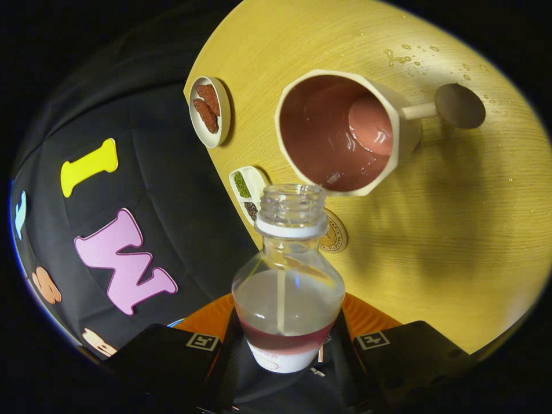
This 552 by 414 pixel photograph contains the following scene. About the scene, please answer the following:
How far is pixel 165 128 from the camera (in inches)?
23.48

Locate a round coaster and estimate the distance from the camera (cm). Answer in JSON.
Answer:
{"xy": [336, 233], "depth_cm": 28.0}

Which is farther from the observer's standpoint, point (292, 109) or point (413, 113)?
point (292, 109)

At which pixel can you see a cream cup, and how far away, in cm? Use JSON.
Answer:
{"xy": [340, 131], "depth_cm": 15.9}

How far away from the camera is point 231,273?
2.028 feet

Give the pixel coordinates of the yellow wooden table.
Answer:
(464, 218)

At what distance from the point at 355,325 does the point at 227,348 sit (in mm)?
67

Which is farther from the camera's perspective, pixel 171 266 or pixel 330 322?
pixel 171 266

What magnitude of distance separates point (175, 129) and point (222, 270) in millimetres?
636

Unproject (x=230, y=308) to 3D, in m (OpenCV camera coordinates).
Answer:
(-0.031, 0.074, 0.103)

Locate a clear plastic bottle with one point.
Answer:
(288, 288)

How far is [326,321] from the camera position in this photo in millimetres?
78

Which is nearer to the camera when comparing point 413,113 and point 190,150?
point 413,113

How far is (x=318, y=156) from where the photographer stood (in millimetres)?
135

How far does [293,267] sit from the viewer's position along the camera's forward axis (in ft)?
0.278

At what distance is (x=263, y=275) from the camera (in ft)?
0.284

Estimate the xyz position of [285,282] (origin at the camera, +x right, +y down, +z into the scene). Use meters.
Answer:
(0.004, 0.040, 0.082)

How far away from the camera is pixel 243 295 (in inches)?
3.38

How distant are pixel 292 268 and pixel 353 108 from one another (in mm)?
173

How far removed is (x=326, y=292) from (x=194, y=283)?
617mm

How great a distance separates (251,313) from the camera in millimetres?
79
